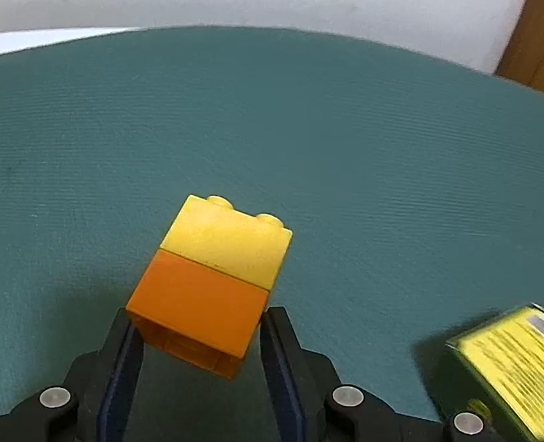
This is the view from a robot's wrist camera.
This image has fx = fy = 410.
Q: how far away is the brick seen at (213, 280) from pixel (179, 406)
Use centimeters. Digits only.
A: 8
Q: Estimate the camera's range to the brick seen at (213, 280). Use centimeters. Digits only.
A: 9
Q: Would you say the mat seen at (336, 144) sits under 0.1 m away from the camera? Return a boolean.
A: False
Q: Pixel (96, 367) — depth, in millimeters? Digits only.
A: 76
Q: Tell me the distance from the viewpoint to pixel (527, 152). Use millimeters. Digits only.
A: 251
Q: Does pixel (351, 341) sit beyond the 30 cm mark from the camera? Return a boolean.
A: False
